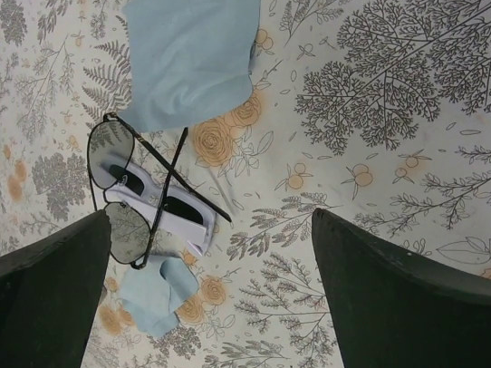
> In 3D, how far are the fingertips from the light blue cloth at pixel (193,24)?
~18.9 cm
